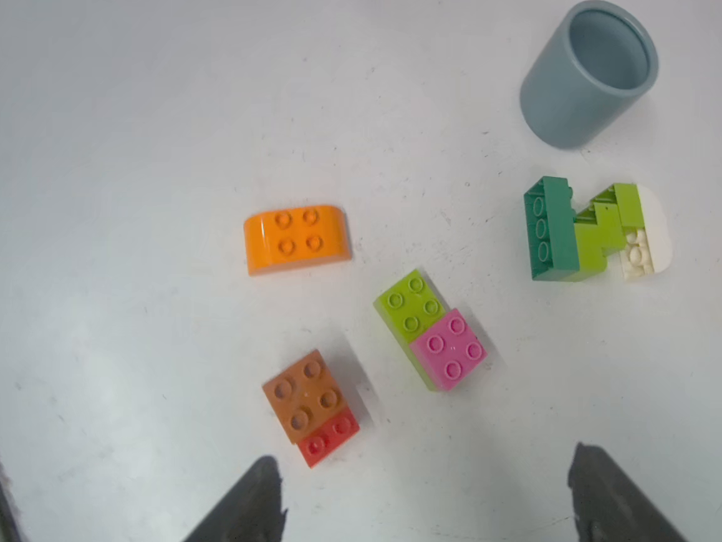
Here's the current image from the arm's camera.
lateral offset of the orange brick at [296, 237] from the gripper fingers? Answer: Left 6.6 centimetres.
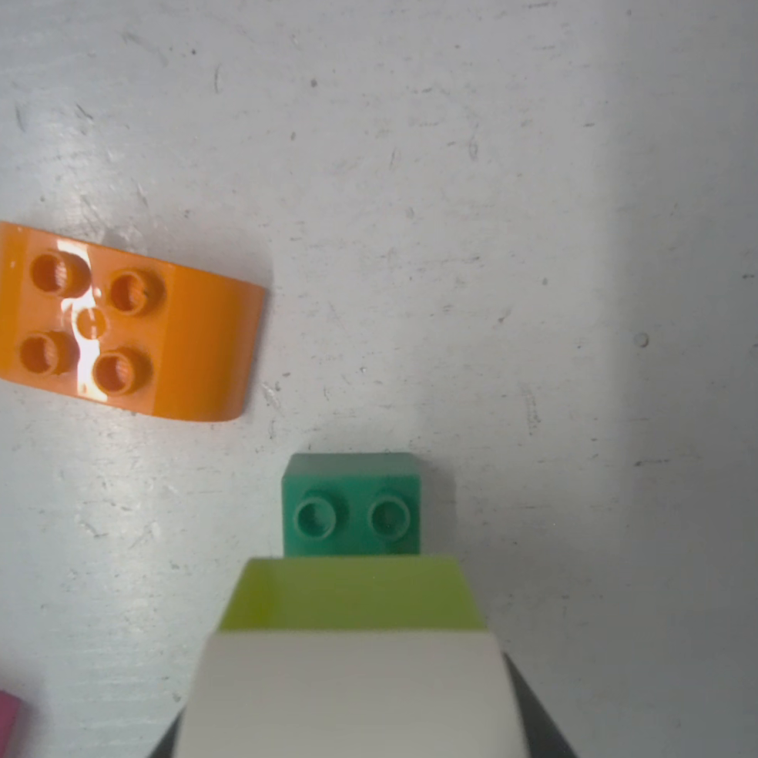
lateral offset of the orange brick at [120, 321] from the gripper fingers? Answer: Left 4.9 centimetres.
